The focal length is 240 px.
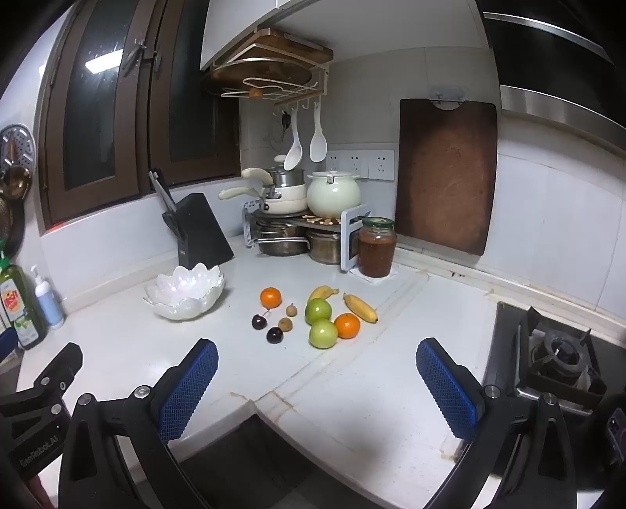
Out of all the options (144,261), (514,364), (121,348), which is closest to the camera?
(514,364)

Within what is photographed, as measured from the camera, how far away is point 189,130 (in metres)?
0.66

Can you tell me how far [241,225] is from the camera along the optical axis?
2.844ft

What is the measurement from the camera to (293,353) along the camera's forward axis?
1.264ft

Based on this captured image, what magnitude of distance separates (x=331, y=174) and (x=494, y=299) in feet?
1.79

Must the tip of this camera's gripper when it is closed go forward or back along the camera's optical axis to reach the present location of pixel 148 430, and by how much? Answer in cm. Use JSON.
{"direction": "back", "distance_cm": 8.3}

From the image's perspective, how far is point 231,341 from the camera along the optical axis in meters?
0.41

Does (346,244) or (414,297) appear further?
(346,244)

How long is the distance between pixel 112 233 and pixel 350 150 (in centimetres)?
78.1

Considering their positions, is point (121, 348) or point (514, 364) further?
point (121, 348)

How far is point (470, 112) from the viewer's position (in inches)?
15.89

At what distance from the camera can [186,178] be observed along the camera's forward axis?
70.9cm

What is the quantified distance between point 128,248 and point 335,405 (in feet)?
2.30

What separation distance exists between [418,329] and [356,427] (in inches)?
9.55

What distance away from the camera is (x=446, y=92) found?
0.43 meters

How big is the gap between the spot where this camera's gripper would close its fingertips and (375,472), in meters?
0.21

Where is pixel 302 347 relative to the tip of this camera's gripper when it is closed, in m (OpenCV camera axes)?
(-0.026, 0.097, 0.270)

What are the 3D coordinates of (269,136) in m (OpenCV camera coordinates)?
(-0.175, -0.498, 0.794)

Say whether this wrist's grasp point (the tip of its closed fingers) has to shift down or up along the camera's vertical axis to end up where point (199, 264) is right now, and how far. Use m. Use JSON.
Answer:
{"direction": "up", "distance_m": 0.049}

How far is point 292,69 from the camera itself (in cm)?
45.3

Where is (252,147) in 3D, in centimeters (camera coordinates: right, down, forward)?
(-23.6, -45.4, 79.4)

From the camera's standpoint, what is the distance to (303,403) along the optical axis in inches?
11.52

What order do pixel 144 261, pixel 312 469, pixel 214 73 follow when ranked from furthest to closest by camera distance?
pixel 144 261 → pixel 214 73 → pixel 312 469

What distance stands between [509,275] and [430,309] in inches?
10.70

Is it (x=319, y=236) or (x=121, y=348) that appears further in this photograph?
(x=319, y=236)

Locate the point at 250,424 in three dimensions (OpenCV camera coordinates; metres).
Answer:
(-0.099, 0.232, 0.298)

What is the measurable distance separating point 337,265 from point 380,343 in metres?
0.34
